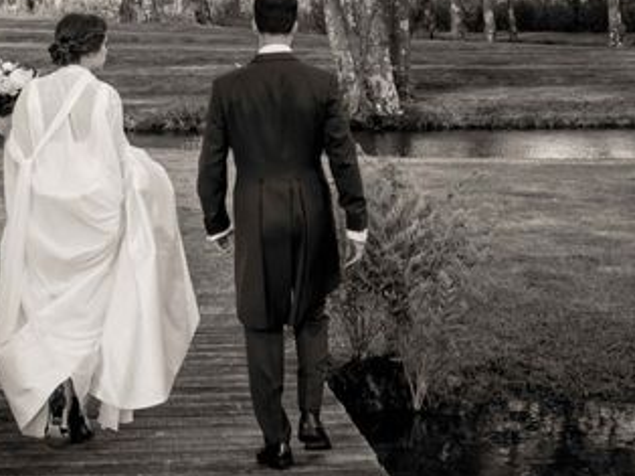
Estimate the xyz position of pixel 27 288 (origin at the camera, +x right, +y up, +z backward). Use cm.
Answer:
(-159, -28, -609)

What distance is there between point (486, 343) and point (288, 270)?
16.2 ft

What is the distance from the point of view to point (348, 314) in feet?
32.4

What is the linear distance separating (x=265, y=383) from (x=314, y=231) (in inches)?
32.2

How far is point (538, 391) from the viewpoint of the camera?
969 cm

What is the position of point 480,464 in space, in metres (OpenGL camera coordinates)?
(1.18, -1.66, -8.59)

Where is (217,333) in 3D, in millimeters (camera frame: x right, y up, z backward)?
(-832, -787, -9366)

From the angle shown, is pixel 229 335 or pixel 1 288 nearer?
pixel 1 288

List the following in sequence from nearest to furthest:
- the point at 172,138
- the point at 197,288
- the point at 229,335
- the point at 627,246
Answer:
the point at 229,335
the point at 197,288
the point at 627,246
the point at 172,138

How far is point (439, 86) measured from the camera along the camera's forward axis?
3390 centimetres

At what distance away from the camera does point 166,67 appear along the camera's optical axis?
35073 millimetres

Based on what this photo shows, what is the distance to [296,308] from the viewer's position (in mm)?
5811

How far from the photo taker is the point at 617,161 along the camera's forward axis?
2171 cm

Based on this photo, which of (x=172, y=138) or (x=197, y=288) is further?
(x=172, y=138)

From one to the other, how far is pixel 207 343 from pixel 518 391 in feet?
8.82

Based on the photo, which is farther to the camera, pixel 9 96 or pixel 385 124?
pixel 385 124

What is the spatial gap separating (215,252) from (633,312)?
476 centimetres

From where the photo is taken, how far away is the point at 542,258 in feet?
43.2

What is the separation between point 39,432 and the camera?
6307mm

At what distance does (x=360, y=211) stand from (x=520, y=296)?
19.9 ft

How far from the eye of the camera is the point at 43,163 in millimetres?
6078

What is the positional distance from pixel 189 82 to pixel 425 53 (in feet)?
37.3

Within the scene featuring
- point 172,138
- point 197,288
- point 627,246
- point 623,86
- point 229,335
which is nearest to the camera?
point 229,335
